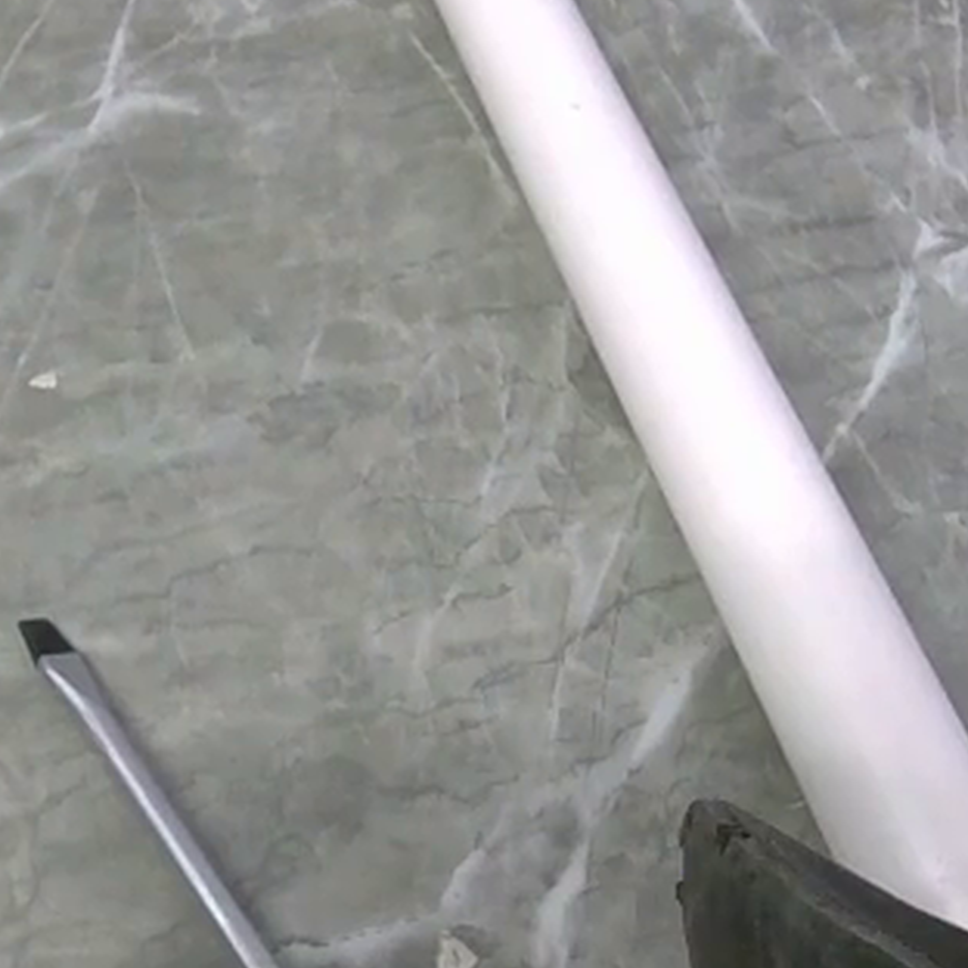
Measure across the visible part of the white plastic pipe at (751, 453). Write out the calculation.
Real size ≈ 2.4 cm
Edge pixels: (667, 499), (801, 427)
Size in the image = √((801 - 667)² + (499 - 427)²) = 152 px
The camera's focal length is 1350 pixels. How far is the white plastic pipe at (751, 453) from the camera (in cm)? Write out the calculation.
Distance = focal length · real size / size in the image = 1350 · 2.4 / 152 = 21.3 cm
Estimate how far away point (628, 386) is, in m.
0.239
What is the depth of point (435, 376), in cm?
25.8
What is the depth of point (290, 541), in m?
0.242
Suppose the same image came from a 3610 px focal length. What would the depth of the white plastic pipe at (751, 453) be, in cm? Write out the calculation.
Distance = focal length · real size / size in the image = 3610 · 2.4 / 152 = 57.0 cm
